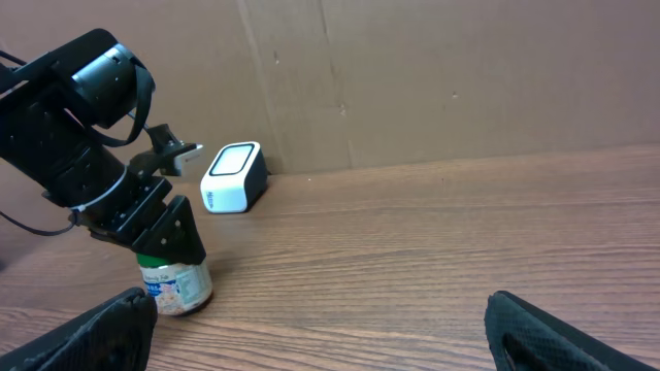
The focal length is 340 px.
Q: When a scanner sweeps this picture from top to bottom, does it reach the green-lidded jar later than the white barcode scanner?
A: yes
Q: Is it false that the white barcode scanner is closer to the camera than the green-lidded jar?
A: yes
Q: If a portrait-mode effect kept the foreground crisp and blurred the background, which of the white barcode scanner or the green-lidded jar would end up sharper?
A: the green-lidded jar
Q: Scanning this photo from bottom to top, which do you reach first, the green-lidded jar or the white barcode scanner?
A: the green-lidded jar
